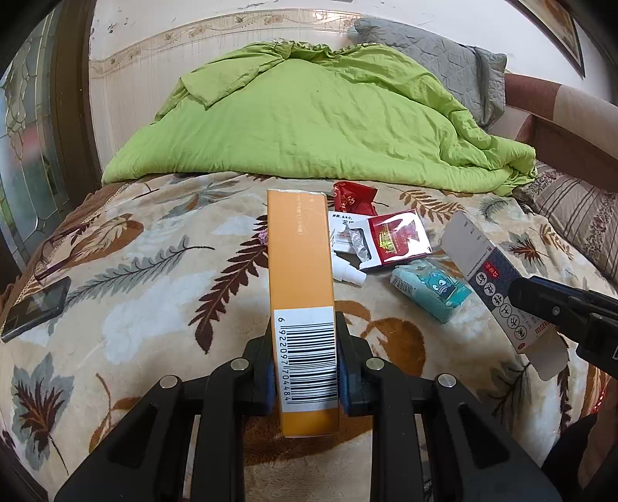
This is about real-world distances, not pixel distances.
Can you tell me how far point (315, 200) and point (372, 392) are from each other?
73mm

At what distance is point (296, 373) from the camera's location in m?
0.081

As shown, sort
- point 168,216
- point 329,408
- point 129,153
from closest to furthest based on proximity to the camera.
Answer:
point 329,408 → point 168,216 → point 129,153

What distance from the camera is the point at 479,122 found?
0.679 m

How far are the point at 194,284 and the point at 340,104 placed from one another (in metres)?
0.556

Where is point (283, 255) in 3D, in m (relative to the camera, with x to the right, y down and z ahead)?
(-0.009, -0.001, 0.088)

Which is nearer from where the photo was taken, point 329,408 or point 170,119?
point 329,408

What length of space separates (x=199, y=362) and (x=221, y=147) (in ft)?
1.499

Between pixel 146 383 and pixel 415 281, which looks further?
pixel 415 281

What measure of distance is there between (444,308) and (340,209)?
0.583ft

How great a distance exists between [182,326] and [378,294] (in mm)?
184

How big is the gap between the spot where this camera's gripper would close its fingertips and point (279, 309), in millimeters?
49

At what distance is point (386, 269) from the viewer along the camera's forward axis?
255 millimetres

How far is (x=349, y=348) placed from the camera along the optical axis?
3.29 inches

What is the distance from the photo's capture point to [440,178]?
47.9 cm

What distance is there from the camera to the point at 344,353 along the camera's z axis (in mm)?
81

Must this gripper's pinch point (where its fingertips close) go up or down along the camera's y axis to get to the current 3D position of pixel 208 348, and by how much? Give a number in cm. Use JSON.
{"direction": "down", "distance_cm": 3.6}

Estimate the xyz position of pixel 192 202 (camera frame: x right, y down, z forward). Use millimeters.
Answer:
(-201, -94, 374)

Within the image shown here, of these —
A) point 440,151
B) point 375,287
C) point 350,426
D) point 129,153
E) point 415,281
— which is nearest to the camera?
point 350,426

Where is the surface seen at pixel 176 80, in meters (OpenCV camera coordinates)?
(-0.520, -0.703, 0.637)

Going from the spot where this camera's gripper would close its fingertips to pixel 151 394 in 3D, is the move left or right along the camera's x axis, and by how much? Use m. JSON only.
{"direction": "left", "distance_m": 0.050}

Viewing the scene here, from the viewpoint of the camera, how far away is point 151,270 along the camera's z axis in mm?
234

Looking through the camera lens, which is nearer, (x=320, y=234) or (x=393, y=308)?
(x=320, y=234)

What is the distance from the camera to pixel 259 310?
20.1cm

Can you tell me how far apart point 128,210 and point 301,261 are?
427mm

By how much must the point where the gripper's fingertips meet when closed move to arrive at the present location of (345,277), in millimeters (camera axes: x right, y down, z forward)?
(39, -14, 106)

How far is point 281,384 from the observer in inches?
3.14
